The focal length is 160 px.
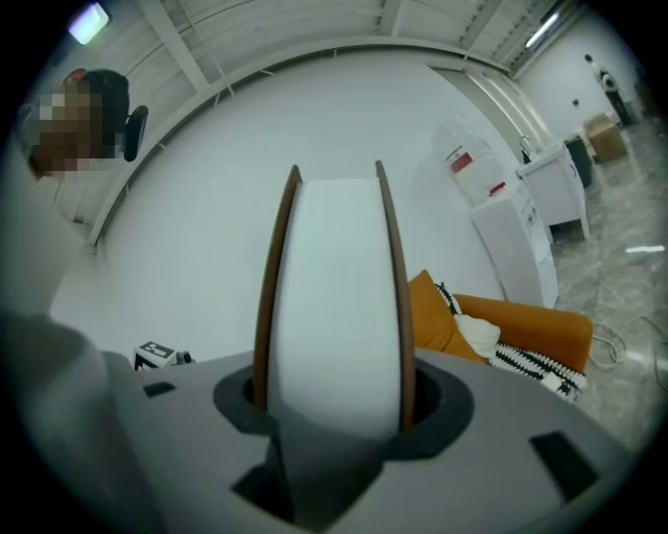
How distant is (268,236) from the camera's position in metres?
0.708

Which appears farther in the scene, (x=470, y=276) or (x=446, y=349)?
(x=470, y=276)

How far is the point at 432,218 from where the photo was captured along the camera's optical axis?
0.753m

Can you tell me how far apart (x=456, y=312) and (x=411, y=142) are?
996 mm

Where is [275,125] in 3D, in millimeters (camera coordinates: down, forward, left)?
(-863, 732, 390)

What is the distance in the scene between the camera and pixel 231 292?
27.46 inches

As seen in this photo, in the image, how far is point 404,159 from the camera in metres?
0.758

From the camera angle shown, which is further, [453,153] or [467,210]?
[467,210]

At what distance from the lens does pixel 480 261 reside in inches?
29.86

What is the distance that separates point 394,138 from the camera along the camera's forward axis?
29.95 inches

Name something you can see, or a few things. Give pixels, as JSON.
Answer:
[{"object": "white cabinet", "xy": [510, 245]}]

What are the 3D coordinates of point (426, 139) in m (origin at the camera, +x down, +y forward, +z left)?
(-0.820, 0.770, -0.564)

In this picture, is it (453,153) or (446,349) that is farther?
(453,153)

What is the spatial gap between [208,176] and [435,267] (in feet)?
4.604

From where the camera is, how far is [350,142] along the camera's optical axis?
749 millimetres

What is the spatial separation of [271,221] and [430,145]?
106.4 cm

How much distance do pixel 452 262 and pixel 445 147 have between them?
0.638 meters

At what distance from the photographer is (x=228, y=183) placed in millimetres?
710
